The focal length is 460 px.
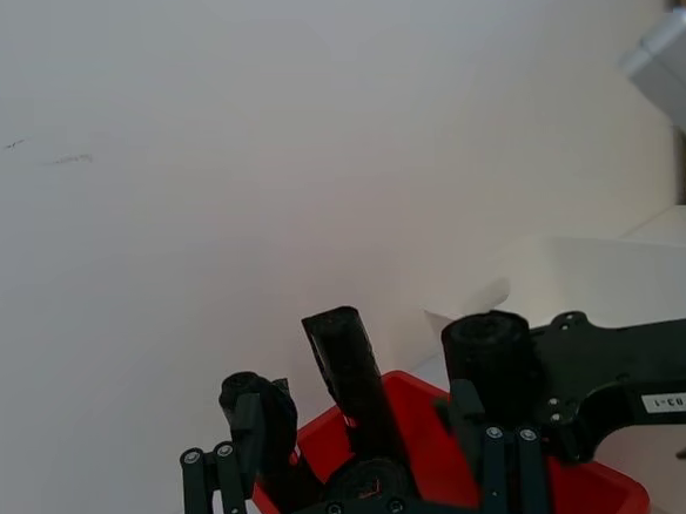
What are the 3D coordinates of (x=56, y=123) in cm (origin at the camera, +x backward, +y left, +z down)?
(-36.7, 23.1, -10.8)

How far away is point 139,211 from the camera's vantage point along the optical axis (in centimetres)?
40.4

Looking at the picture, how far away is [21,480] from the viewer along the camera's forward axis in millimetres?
388

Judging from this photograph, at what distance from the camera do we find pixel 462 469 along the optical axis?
40.8 centimetres

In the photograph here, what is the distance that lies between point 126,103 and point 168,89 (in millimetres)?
38

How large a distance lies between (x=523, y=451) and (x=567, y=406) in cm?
6.2

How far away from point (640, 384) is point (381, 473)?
0.386ft

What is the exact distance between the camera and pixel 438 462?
421 millimetres

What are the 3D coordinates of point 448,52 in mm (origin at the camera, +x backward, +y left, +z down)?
(-528, -121, -236)

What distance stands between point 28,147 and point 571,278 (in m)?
0.551

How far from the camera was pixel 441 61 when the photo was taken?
0.525 metres

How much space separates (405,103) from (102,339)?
0.388 metres

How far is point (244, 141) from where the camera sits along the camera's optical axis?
439mm

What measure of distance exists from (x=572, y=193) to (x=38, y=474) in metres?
0.705

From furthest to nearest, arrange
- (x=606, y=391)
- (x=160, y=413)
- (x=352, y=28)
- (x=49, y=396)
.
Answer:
1. (x=352, y=28)
2. (x=160, y=413)
3. (x=49, y=396)
4. (x=606, y=391)

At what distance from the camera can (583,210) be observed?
677 mm

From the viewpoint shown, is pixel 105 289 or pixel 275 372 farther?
pixel 275 372

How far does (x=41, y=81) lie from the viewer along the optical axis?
35.8 cm

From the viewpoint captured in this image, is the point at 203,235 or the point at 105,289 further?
the point at 203,235

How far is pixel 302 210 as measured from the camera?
18.75 inches

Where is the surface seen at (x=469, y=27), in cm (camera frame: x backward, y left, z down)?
(-53.5, -14.7, -26.8)

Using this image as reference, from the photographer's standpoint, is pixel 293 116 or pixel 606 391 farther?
pixel 293 116

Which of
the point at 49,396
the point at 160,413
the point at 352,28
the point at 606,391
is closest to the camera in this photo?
the point at 606,391
